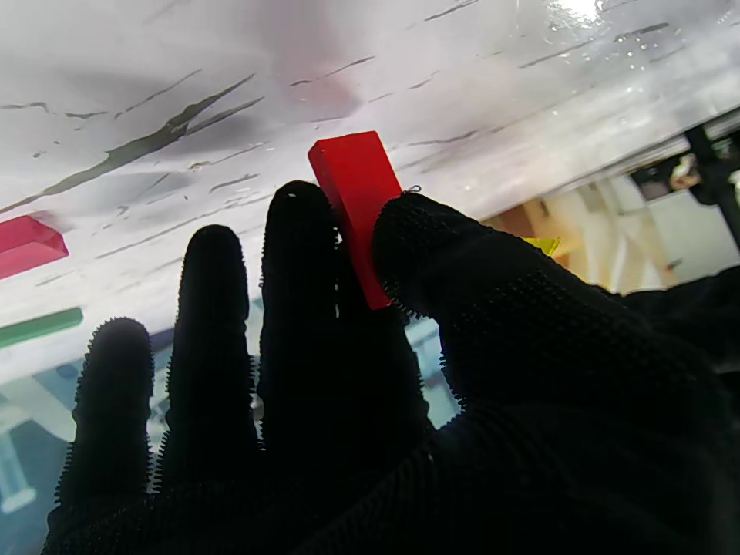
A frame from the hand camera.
Input: Give an estimate of the distance between pixel (107, 358) and pixel (280, 70). In mm, please.
Output: 90 mm
Input: How far is it from pixel (167, 256) over to pixel (126, 482) (mm)?
Output: 94 mm
Input: Tell me the distance from the viewpoint to pixel (280, 70). In mm, please.
Output: 78 mm
Input: If I'm looking through this camera, how far away is pixel (163, 53) (mm)?
Output: 60 mm
Input: distance camera pixel (634, 189)
In mm, please.
Output: 2376 mm
